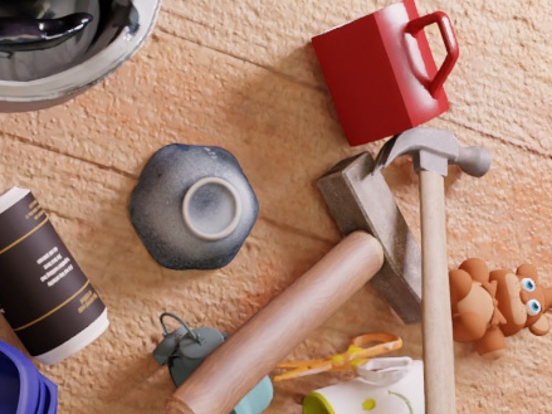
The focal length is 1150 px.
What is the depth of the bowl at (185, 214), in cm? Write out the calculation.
Edges: (128, 206), (258, 206)
True size ~ 10.7 cm
Apparent size = 258 - 128 = 130 px
Distance = focal length * true size / apparent size = 1150 * 10.7 / 130 = 94.7 cm
